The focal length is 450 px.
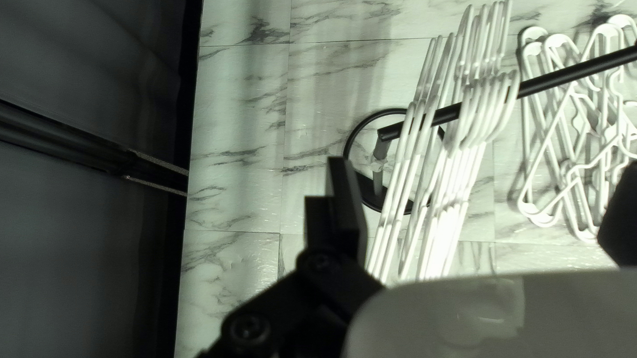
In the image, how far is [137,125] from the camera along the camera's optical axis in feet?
2.555

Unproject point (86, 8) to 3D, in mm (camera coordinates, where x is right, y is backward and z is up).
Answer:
(-339, -653, 249)

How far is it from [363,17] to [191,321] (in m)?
0.549

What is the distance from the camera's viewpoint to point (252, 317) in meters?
0.098

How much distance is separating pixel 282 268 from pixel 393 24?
416mm

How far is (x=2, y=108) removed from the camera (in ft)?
1.608

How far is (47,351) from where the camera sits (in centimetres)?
57.2

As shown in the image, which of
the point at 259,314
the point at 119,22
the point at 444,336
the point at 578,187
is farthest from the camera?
the point at 119,22

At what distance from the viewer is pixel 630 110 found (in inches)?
25.84

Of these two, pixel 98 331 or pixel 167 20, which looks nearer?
pixel 98 331

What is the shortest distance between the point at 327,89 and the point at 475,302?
0.668 metres

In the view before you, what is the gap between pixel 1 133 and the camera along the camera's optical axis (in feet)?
1.643

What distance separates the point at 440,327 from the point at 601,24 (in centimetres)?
75.0

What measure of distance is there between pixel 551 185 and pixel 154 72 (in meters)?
0.684

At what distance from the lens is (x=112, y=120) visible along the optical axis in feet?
2.321

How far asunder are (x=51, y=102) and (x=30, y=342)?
30.5 centimetres

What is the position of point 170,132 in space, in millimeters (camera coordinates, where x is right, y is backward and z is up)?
(-294, -897, 92)

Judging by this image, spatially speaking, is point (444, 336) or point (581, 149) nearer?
point (444, 336)

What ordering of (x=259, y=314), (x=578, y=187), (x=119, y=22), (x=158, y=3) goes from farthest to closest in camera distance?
1. (x=158, y=3)
2. (x=119, y=22)
3. (x=578, y=187)
4. (x=259, y=314)

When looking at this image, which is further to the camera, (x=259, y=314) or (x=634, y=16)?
(x=634, y=16)

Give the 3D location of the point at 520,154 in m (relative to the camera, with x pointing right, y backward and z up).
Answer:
(0.284, -0.669, 0.034)

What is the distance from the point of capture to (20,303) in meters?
0.532

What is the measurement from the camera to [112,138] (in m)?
0.707
